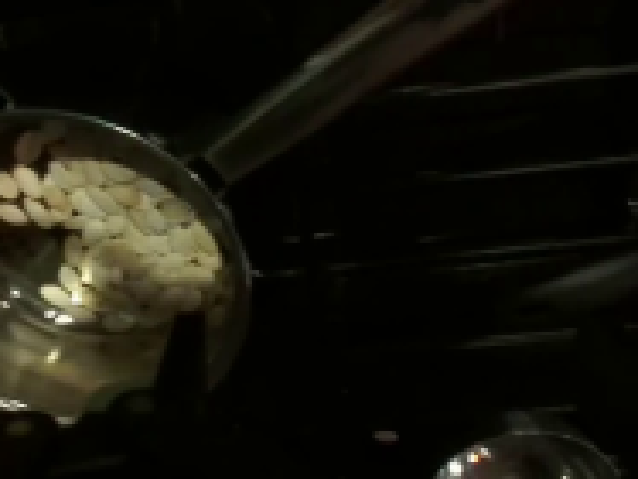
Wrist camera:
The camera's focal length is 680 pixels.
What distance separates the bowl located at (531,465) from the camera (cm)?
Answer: 44.1
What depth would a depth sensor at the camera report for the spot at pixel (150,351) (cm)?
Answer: 41.5
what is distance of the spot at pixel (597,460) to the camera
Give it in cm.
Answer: 42.0
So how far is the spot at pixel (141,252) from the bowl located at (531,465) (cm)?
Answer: 28.0
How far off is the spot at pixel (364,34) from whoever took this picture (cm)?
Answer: 27.8
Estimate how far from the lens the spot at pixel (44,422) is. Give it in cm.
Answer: 10.5
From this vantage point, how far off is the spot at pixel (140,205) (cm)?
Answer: 38.0
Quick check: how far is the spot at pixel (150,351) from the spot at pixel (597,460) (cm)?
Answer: 27.9
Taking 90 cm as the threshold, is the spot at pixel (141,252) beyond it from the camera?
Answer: no
